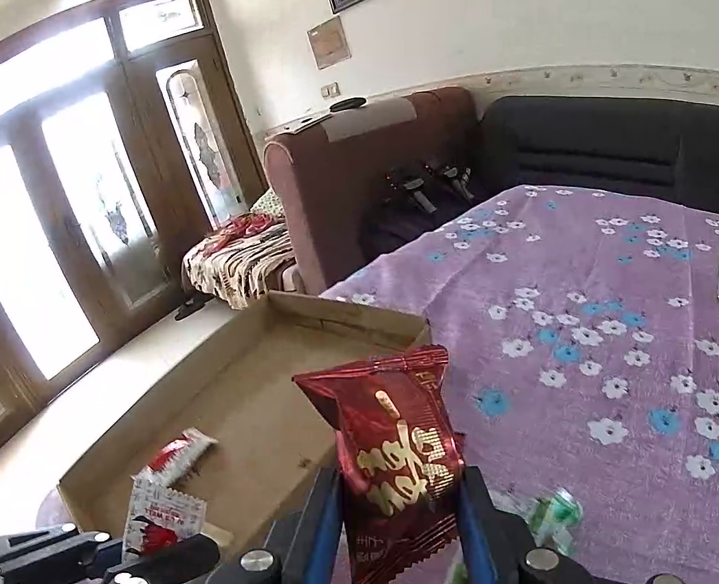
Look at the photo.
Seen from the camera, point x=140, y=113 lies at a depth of 2.67m.
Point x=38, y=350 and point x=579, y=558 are 3.30m apart.
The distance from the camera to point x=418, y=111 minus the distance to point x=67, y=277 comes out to -0.90m.
